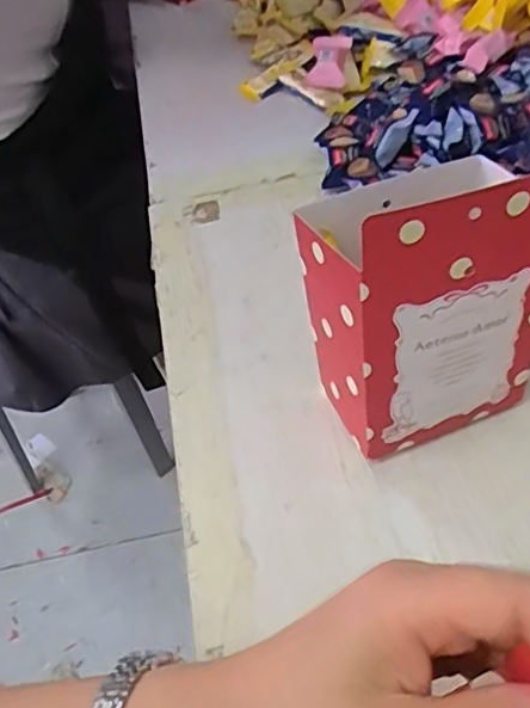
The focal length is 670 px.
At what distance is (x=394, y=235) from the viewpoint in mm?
263

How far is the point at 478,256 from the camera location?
28.1cm

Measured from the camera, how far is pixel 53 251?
776mm

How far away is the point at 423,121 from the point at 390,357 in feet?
0.840

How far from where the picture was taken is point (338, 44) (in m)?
0.608

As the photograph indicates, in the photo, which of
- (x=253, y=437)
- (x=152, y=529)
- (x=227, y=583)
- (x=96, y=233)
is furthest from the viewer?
(x=152, y=529)

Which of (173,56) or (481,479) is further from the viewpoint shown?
(173,56)

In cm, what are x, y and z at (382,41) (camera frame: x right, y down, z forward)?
(10.4, -27.5, 59.4)

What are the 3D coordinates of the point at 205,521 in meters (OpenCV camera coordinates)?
(-0.031, 0.087, 0.351)

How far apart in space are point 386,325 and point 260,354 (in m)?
0.136

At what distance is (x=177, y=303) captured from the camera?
45.9cm

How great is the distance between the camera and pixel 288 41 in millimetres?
631

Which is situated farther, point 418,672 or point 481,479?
point 481,479

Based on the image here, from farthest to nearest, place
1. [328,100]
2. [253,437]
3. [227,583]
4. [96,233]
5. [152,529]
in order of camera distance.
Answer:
[152,529] > [96,233] > [328,100] > [253,437] > [227,583]

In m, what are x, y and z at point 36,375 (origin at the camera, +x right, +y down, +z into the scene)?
(-0.305, 0.029, 0.913)

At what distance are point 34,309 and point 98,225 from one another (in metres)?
0.130

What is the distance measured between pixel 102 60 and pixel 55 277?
0.242 meters

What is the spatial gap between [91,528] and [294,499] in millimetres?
912

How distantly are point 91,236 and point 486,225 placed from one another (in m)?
0.595

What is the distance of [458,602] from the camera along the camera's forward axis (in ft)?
0.622

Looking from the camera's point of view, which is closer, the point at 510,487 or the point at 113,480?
the point at 510,487

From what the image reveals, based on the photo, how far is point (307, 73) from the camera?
0.606m

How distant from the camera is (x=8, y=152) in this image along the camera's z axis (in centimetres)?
69.5
